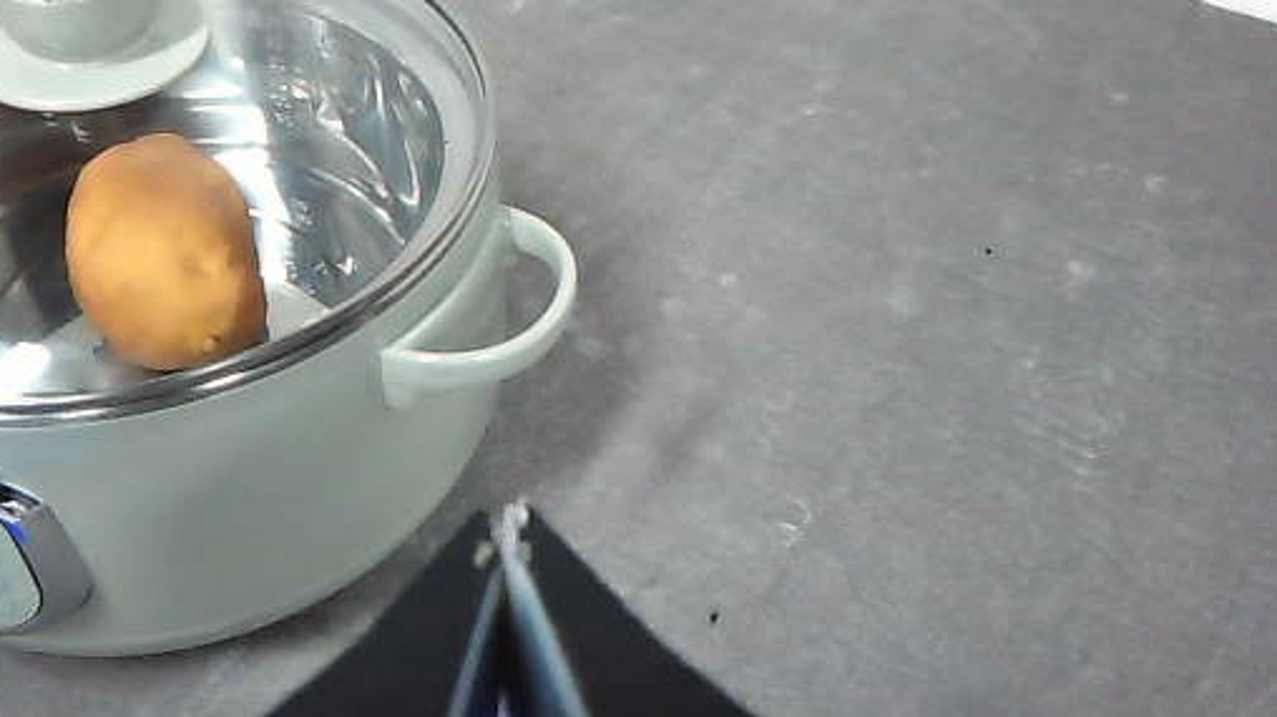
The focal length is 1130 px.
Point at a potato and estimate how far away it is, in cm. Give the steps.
Position in the image: (164, 270)
Edges: (68, 271), (253, 234)
Span in the image = sqrt((253 - 68)^2 + (271 - 234)^2) = 189 px
Physical span: about 6.0 cm
Distance = focal length * physical span / span in the image = 1130 * 6.0 / 189 = 35.9 cm
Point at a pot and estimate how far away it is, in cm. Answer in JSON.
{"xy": [18, 486], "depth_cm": 28.8}
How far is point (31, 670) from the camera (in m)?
0.370
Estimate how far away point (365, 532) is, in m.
0.357
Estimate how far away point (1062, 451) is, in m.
0.439
